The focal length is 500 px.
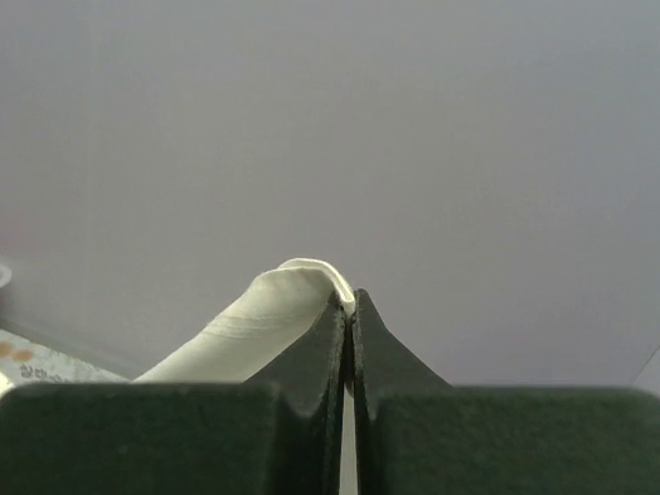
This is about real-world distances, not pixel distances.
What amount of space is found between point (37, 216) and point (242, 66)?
44.0cm

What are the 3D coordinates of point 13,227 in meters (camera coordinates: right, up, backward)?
(-0.516, 0.033, -0.826)

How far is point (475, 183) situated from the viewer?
0.592m

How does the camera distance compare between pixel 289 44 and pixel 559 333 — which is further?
pixel 559 333

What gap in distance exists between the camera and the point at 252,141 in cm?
64.9

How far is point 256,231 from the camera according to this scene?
2.312 ft

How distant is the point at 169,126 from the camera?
67.2 centimetres

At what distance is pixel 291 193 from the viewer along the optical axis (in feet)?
2.183

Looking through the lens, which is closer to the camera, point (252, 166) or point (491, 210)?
point (491, 210)

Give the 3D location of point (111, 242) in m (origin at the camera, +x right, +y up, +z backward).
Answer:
(-0.339, 0.008, -0.783)

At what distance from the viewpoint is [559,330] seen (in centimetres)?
64.5

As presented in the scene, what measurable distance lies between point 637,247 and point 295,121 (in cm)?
44.3

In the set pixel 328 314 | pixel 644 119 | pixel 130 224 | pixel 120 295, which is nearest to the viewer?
pixel 328 314

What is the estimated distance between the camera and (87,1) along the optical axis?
0.629 meters

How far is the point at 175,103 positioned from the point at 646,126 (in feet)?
1.861

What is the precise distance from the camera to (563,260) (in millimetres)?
602

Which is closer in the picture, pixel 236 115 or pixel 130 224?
pixel 236 115

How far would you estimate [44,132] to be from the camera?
73.1cm

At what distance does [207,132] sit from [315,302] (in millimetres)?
560

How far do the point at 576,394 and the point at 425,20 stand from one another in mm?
568

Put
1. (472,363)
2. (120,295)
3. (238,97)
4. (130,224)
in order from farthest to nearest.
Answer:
(120,295), (130,224), (472,363), (238,97)

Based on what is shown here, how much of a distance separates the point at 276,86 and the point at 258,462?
61.7cm

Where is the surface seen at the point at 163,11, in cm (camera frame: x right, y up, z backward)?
(-20.5, 29.0, -60.8)
